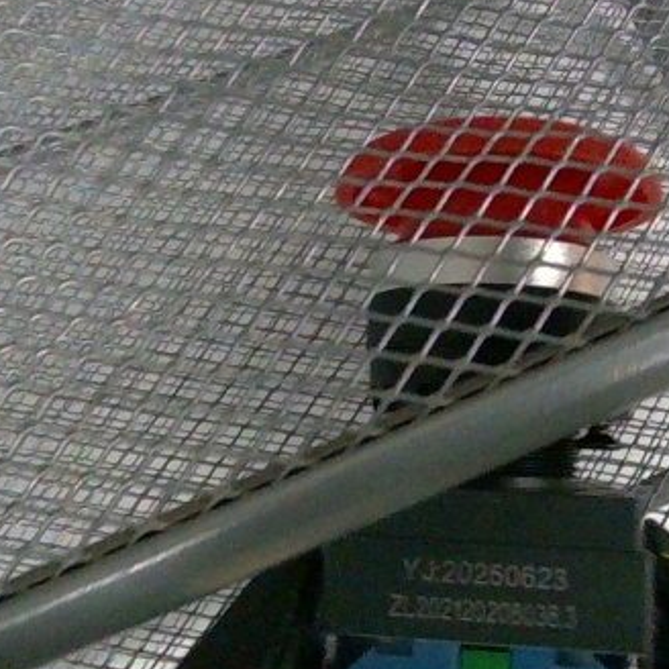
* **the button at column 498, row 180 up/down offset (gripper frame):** 41mm up.
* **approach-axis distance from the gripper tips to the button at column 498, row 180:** 7mm.
